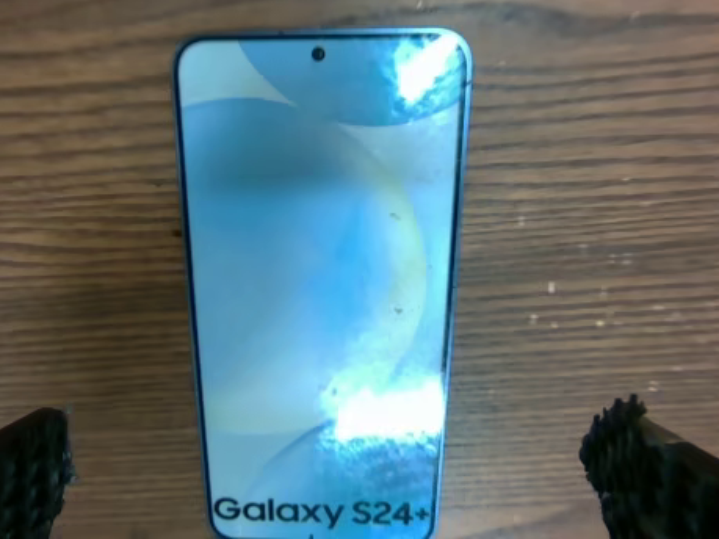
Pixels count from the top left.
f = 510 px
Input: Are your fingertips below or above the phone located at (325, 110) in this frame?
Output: below
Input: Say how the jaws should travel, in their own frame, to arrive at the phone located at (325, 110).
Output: right: 0.3 centimeters / up: 4.9 centimeters / forward: 6.4 centimeters
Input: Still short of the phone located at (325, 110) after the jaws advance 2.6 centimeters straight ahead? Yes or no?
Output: yes
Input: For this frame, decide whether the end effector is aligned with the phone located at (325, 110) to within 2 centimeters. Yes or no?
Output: no
